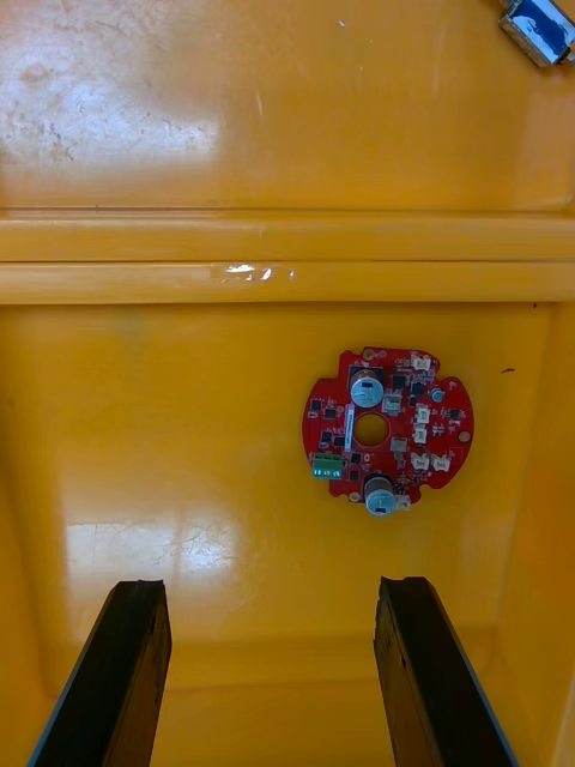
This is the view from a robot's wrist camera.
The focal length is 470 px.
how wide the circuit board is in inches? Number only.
3.6
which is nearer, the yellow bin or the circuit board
yellow bin
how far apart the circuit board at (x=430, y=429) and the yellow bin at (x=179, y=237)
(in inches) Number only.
6.5
